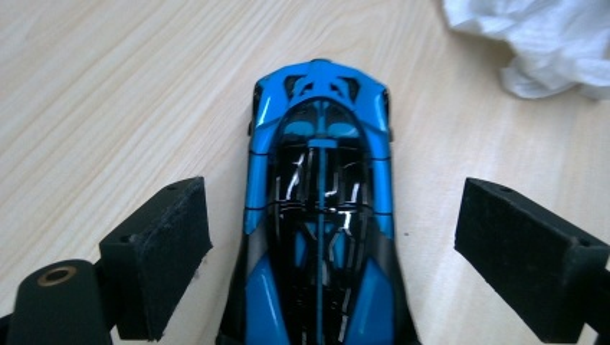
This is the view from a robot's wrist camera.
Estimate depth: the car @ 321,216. 11.9cm
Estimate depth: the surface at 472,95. 17.9cm
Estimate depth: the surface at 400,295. 11.2cm
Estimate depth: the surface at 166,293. 7.3cm
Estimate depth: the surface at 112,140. 16.8cm
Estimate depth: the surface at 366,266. 11.5cm
